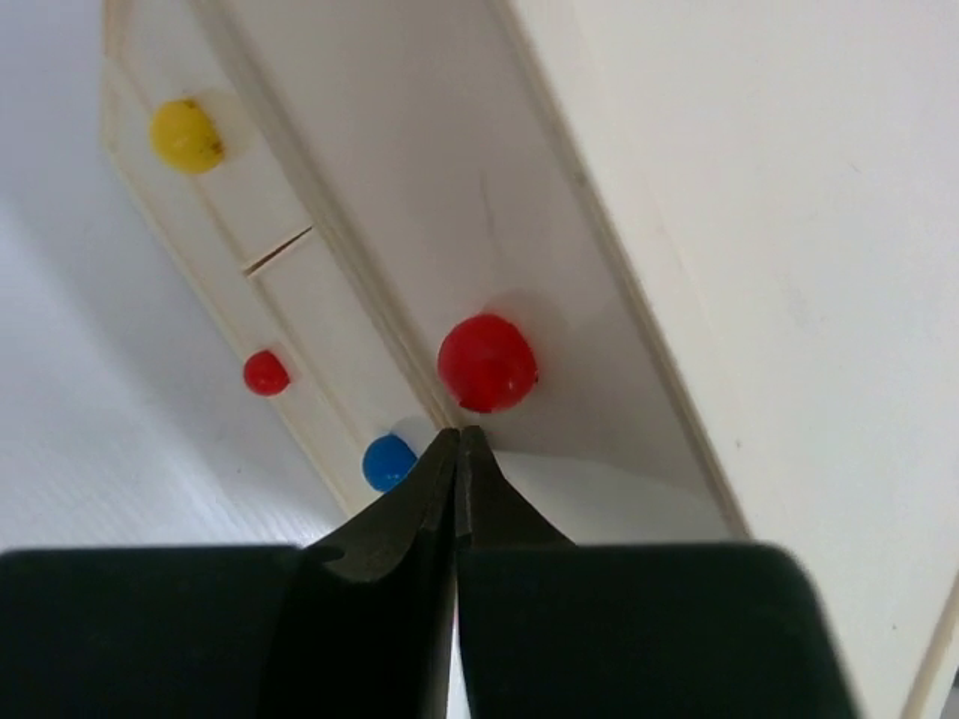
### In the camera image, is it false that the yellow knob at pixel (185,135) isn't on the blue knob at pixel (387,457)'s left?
yes

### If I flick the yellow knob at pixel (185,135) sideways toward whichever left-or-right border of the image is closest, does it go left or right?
left

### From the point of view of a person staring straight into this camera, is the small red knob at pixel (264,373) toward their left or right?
right

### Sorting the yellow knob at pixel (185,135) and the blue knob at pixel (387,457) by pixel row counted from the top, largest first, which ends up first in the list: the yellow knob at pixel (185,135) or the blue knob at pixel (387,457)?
the blue knob

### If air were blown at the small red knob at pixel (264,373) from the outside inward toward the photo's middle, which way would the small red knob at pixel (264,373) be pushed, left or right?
right

